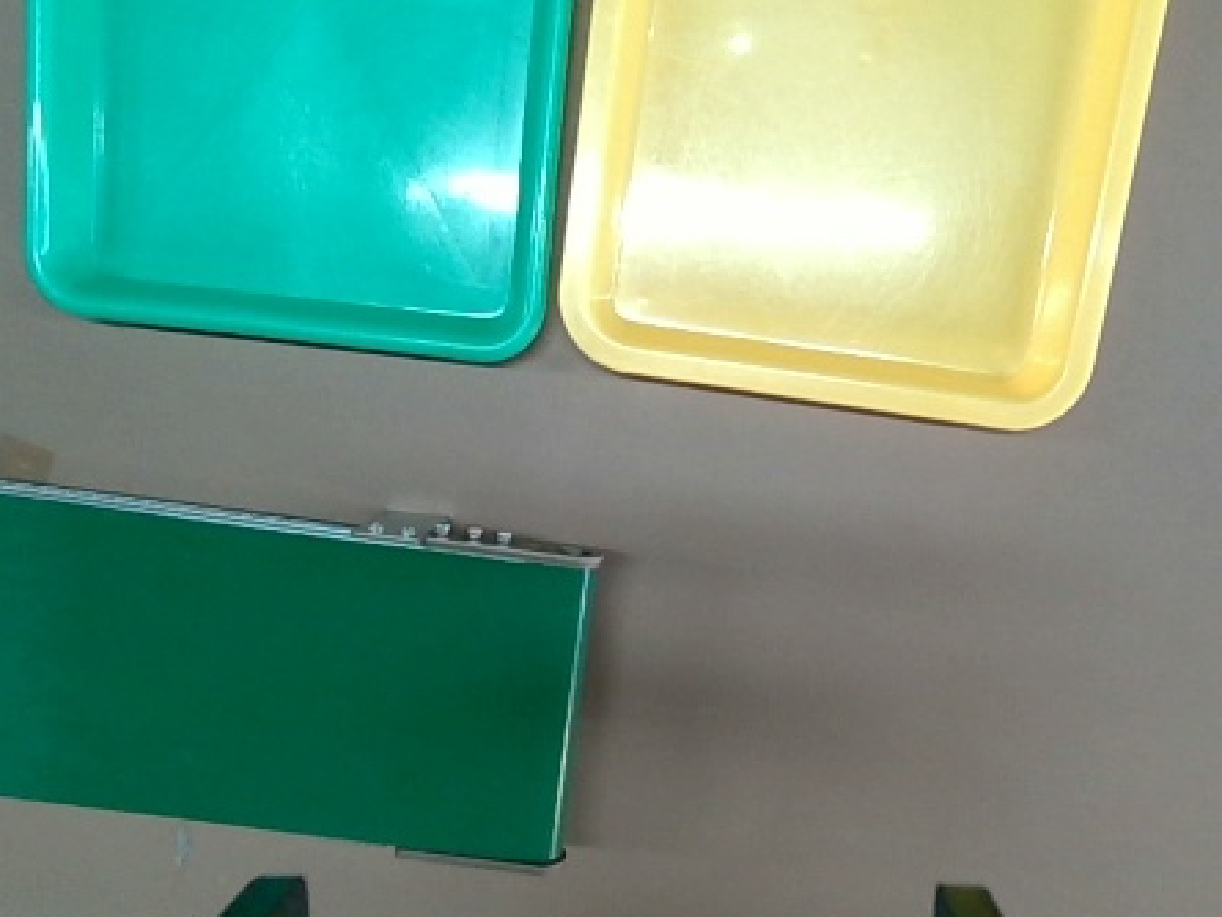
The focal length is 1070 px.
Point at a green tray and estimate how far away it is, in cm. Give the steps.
Position in the image: (300, 59)
Edge pixels: (28, 111), (561, 111)
Size in pixels = 561 − 28 = 533 px
True size ≈ 25.4 cm
Distance = focal length × true size / size in pixels = 1070 × 25.4 / 533 = 51.0 cm
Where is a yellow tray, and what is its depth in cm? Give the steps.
Position in the image: (869, 72)
Edge pixels: (586, 79), (1134, 149)
Size in pixels = √((1134 − 586)² + (149 − 79)²) = 552 px
True size ≈ 26.4 cm
Distance = focal length × true size / size in pixels = 1070 × 26.4 / 552 = 51.2 cm
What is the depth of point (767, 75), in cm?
52.3
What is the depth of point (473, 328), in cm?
53.1
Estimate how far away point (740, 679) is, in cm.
57.6
